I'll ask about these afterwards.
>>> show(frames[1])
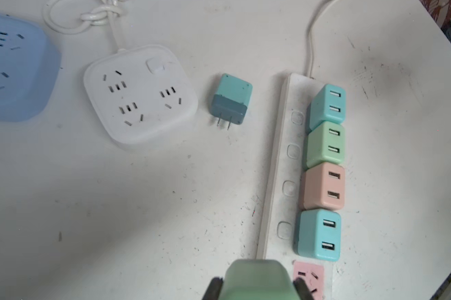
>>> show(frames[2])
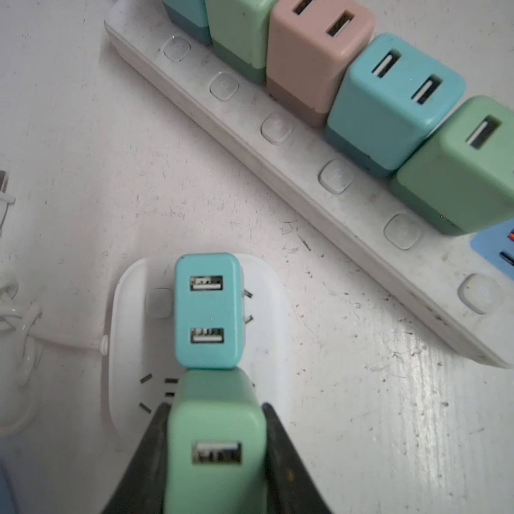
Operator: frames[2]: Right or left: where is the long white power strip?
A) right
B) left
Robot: A)
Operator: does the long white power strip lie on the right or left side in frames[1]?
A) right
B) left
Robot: A)
